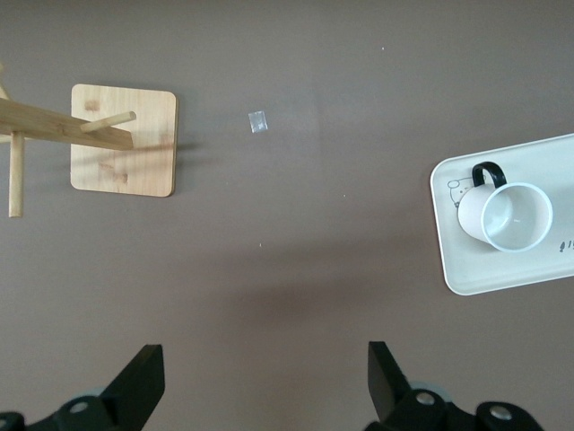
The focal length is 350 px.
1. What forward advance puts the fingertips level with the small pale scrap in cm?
Approx. 37.9 centimetres.
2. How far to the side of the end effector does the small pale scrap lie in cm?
My estimate is 3.9 centimetres to the left.
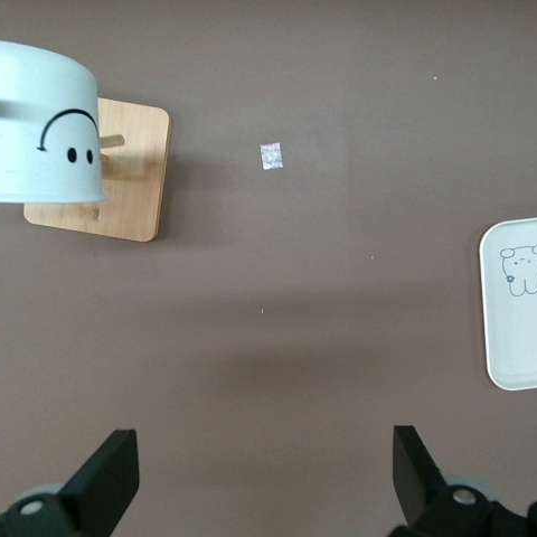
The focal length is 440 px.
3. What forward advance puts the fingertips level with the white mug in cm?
Approx. 8.4 centimetres.
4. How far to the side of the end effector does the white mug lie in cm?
My estimate is 14.3 centimetres to the left.
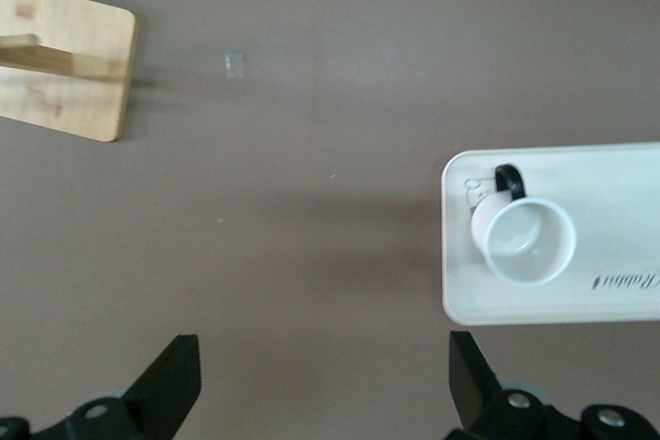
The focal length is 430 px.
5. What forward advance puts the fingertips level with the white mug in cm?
Approx. 35.0 centimetres.
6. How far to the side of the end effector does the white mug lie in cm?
My estimate is 21.7 centimetres to the right.
